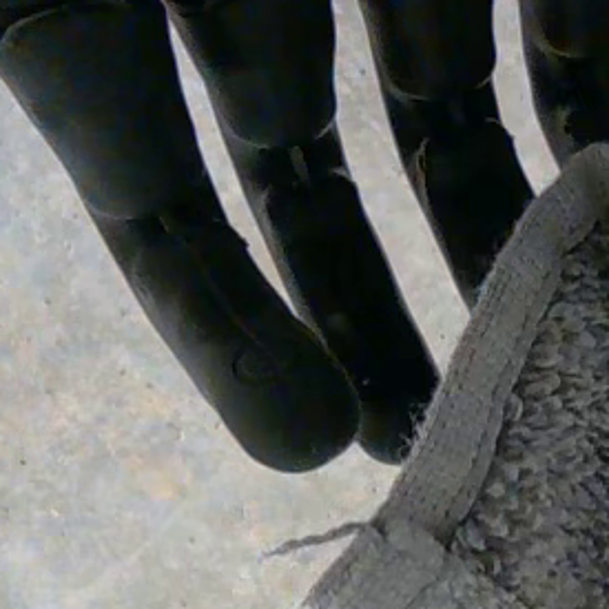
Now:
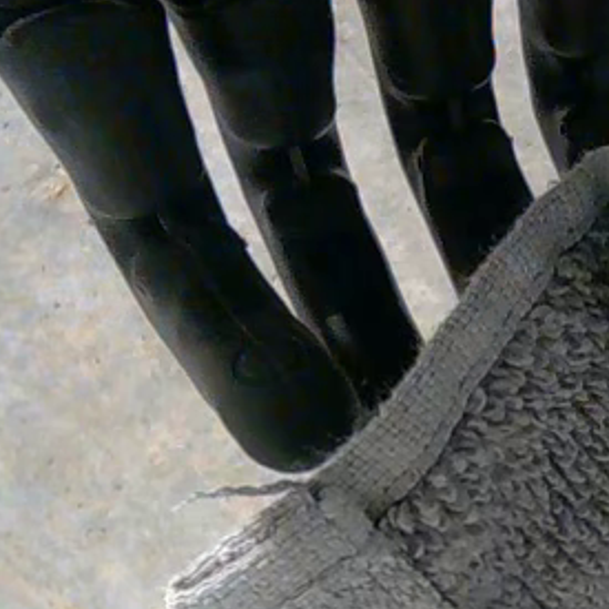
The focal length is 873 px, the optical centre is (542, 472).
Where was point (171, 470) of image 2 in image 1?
[81, 445]
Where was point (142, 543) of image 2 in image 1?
[50, 524]
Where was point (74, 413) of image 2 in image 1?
out of view
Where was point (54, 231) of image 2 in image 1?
out of view
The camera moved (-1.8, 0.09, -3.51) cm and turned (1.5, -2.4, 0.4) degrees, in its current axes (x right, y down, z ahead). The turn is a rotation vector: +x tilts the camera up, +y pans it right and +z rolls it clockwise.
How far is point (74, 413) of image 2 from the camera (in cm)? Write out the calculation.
In image 1: out of view, so can't triangulate
Depth by eye ~ 64.7 cm
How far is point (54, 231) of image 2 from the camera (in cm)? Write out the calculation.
In image 1: out of view, so can't triangulate
Depth by eye ~ 63.2 cm
